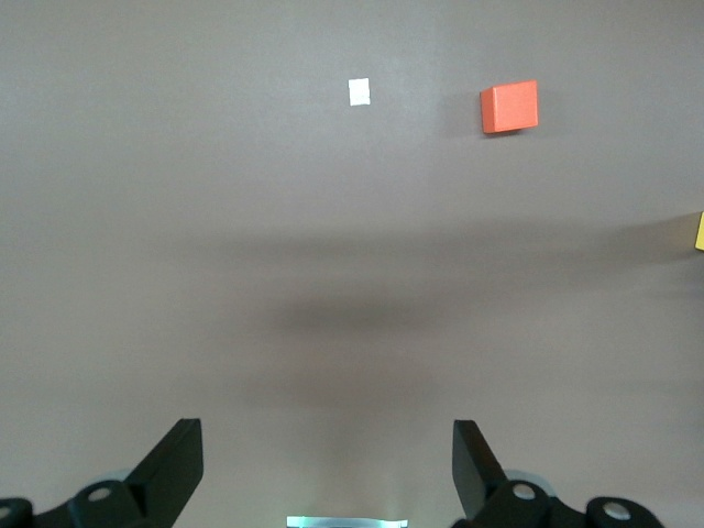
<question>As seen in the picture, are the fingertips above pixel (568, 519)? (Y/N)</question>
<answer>Y.</answer>
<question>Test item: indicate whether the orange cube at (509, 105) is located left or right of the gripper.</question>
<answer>For the orange cube at (509, 105), it's right.</answer>
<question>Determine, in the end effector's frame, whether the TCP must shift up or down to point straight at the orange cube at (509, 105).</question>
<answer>Move the gripper up.</answer>
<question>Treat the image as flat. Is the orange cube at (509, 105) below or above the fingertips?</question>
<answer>In the image, the orange cube at (509, 105) is above the fingertips.</answer>
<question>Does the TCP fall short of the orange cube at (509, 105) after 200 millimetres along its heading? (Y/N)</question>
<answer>Y</answer>
